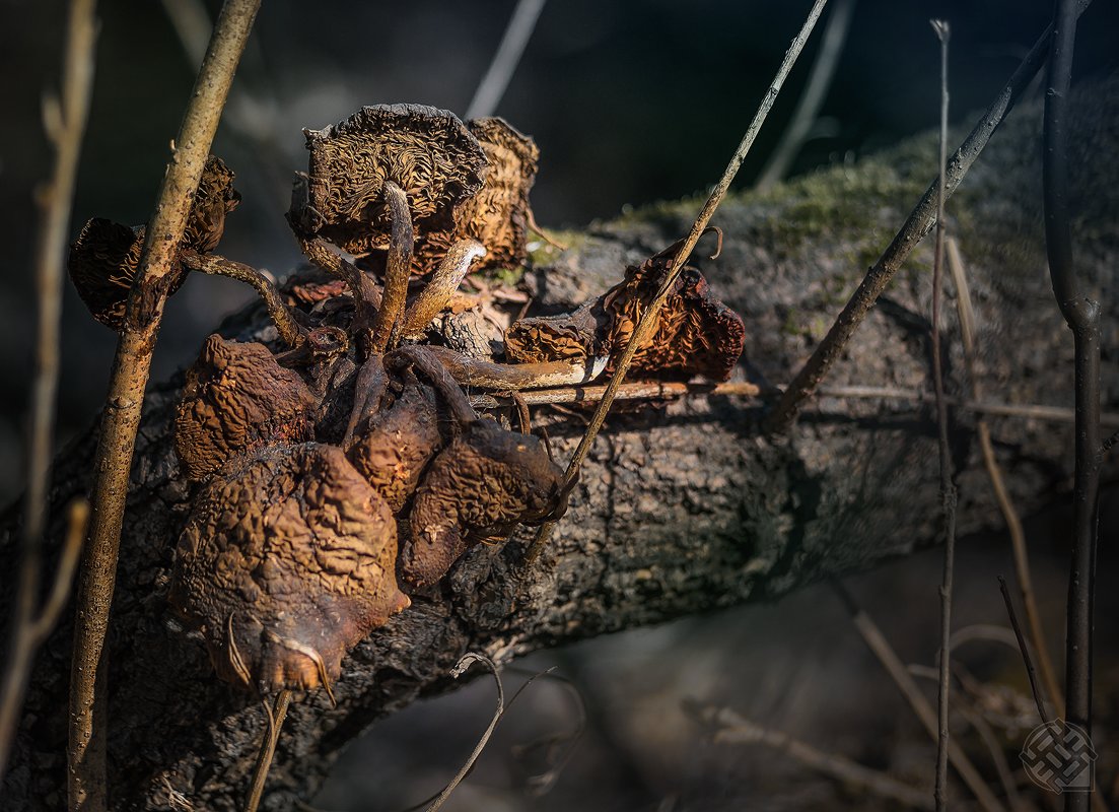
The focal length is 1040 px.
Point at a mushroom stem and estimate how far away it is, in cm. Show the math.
Position in the image: (517, 371)
Opposite edges: (438, 360), (600, 375)
Apparent size = √((600 − 438)² + (375 − 360)²) = 163 px
Physical size ≈ 3.0 cm
Distance from the camera = focal length × physical size ÷ apparent size = 1040 × 3.0 ÷ 163 = 19.1 cm
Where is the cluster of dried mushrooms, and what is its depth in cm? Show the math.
Position in the image: (377, 386)
Opposite edges: (204, 631), (534, 144)
Apparent size = √((534 − 204)² + (631 − 144)²) = 588 px
Physical size ≈ 10.0 cm
Distance from the camera = focal length × physical size ÷ apparent size = 1040 × 10.0 ÷ 588 = 17.7 cm
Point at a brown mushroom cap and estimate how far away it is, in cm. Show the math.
Position in the image: (285, 565)
Opposite edges: (252, 684), (322, 445)
Apparent size = √((322 − 252)² + (684 − 445)²) = 249 px
Physical size ≈ 3.8 cm
Distance from the camera = focal length × physical size ÷ apparent size = 1040 × 3.8 ÷ 249 = 15.9 cm
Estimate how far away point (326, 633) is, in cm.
15.7
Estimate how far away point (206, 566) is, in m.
0.16
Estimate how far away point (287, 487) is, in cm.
16.1
